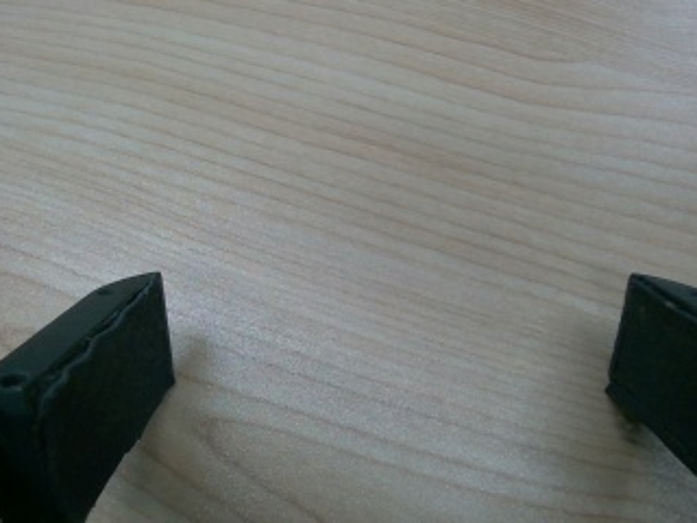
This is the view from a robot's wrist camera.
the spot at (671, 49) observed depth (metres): 0.138
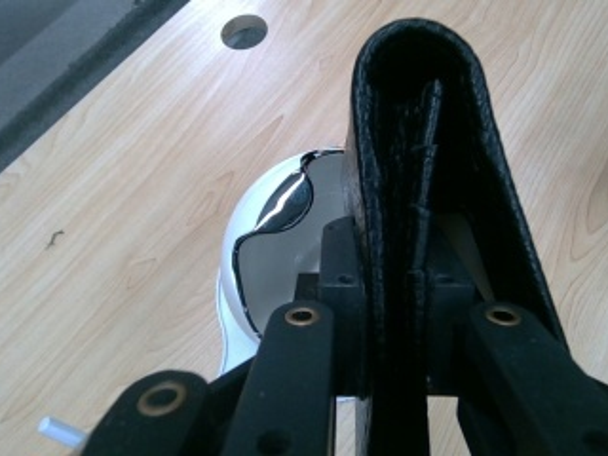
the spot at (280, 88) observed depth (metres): 0.398
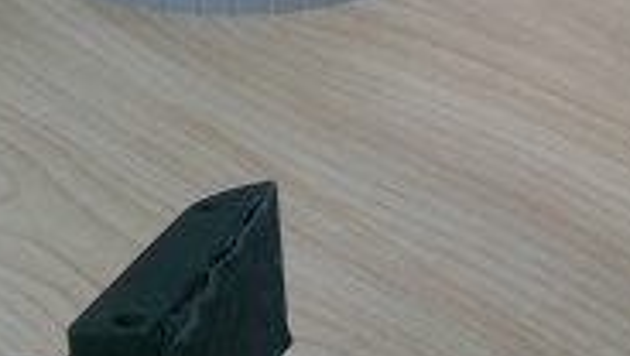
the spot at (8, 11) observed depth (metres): 0.234
